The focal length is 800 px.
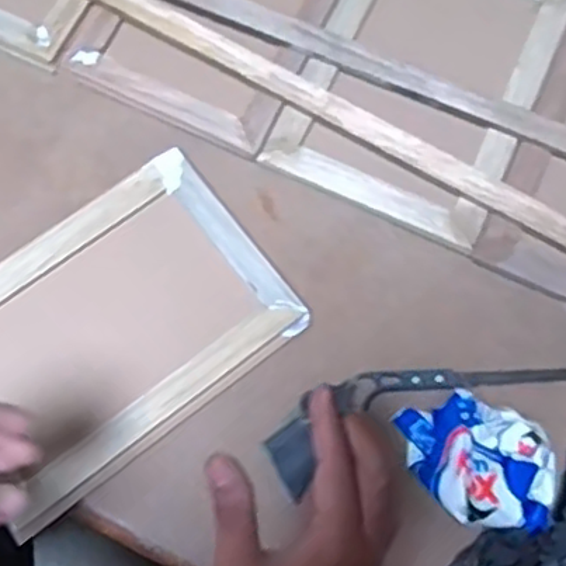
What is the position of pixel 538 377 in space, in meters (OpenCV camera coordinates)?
(0.221, 0.082, 0.700)

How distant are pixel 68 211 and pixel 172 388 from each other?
19.0 centimetres

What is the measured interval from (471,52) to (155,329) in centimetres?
39.2

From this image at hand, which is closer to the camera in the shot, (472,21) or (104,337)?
(104,337)

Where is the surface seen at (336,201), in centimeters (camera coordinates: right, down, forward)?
(4.8, -7.4, 73.1)

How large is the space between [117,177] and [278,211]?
0.150 metres

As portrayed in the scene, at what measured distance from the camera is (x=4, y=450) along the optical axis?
0.489m

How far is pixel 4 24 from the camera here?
75.2 centimetres

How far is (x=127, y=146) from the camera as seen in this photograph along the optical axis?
72.7 cm

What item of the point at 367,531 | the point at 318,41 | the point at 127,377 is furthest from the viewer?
the point at 318,41

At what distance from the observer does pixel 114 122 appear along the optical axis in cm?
73.2

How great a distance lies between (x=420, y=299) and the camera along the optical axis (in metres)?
0.716

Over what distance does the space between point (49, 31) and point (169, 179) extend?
185 millimetres

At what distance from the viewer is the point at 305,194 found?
731 mm

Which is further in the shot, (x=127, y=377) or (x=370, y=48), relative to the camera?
(x=370, y=48)

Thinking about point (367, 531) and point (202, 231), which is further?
point (202, 231)

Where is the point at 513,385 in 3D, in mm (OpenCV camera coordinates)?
(197, 88, 693)

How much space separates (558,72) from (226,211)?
339 mm

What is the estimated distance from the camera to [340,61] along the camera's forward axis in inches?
29.51

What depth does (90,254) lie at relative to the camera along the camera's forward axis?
2.282ft

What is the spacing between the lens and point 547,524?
622 mm

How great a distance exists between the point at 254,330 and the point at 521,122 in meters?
0.313

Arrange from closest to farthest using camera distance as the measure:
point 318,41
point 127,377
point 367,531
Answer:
point 367,531 < point 127,377 < point 318,41
